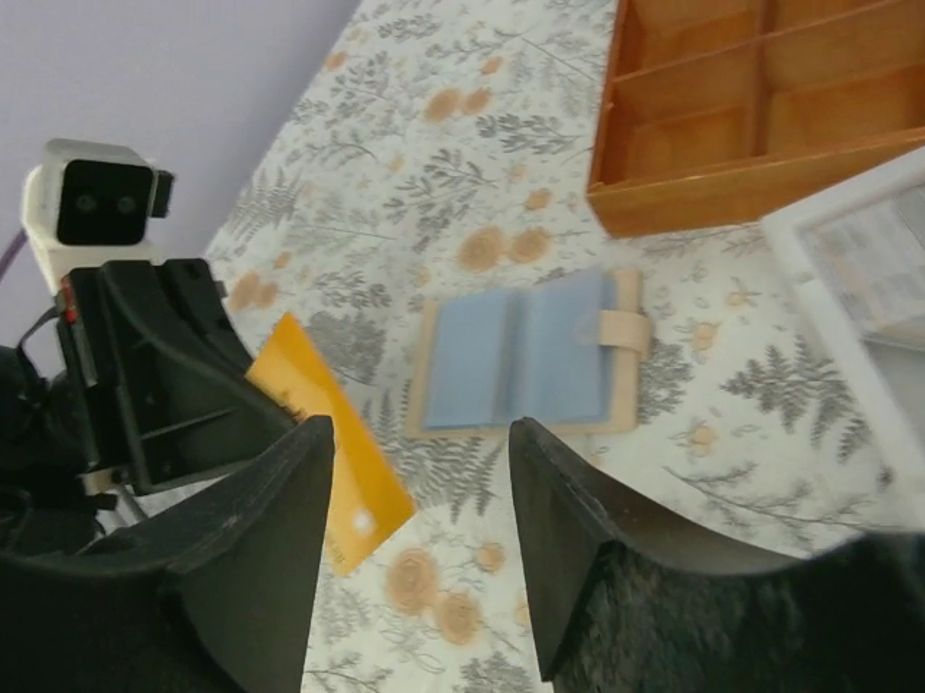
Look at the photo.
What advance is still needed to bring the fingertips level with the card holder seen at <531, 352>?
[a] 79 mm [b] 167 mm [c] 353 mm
b

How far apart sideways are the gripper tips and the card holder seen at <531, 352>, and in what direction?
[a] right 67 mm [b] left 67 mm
a

